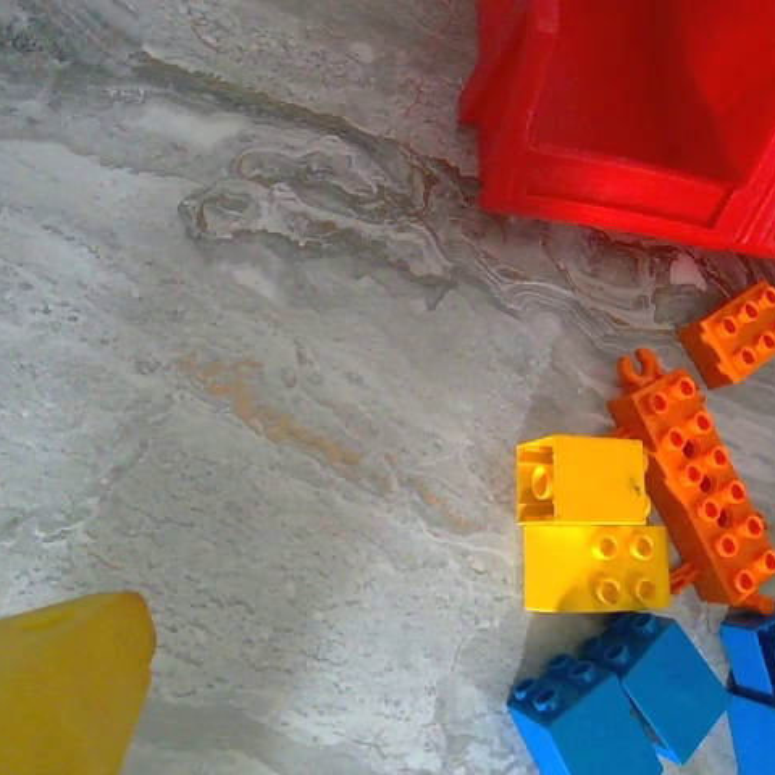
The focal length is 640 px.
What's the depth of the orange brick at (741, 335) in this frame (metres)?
I'd say 0.286 m.
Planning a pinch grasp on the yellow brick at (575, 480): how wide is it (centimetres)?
About 3.1 cm, judging by the image.
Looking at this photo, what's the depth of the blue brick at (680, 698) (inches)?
Maybe 8.8 in.
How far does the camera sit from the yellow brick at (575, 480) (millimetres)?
The camera is 227 mm from the yellow brick at (575, 480).
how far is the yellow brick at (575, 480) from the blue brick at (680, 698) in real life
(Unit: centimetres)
I get 8.6 cm.
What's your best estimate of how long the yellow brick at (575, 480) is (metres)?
I make the yellow brick at (575, 480) about 0.048 m.
